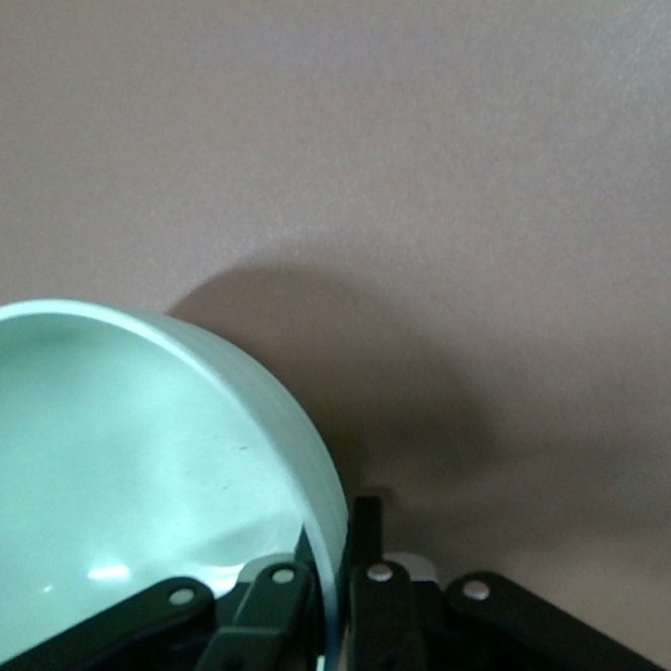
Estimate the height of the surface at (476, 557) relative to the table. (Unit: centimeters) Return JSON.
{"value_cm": 0.0}
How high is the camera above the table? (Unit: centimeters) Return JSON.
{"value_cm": 15.3}
